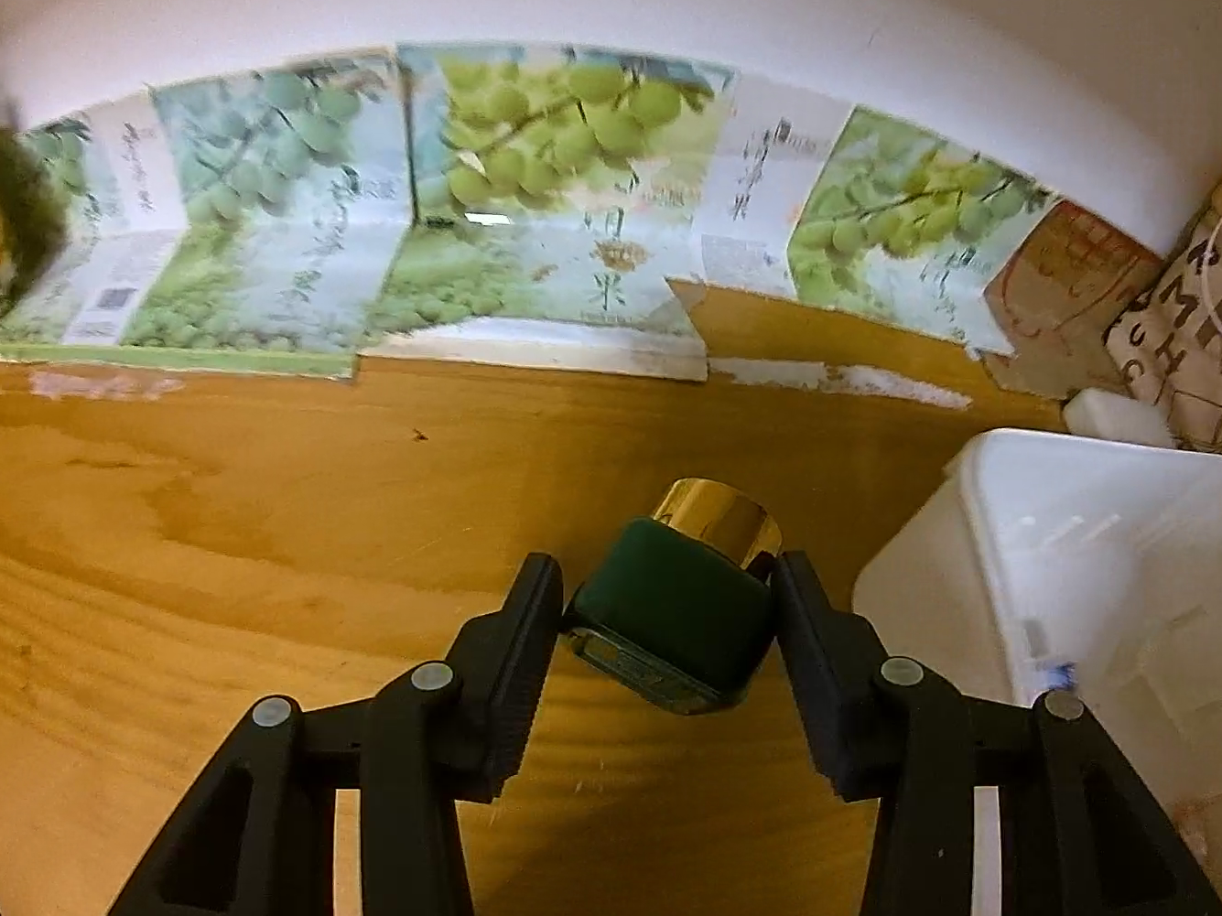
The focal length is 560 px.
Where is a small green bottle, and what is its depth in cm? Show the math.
Pixel: (680, 617)
Endpoints: (612, 545), (769, 644)
Span in the image = √((769 − 612)² + (644 − 545)²) = 186 px
Real span ≈ 3.5 cm
Distance = focal length × real span ÷ span in the image = 560 × 3.5 ÷ 186 = 10.5 cm
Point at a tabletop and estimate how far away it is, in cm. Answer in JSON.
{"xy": [296, 498], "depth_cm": 17.4}
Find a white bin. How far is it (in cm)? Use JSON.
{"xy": [1119, 589], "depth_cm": 22.5}
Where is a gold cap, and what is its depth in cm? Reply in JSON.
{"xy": [721, 525], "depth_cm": 11.4}
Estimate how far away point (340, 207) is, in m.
0.25
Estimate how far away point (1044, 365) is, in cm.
31.9
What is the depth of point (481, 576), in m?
0.18
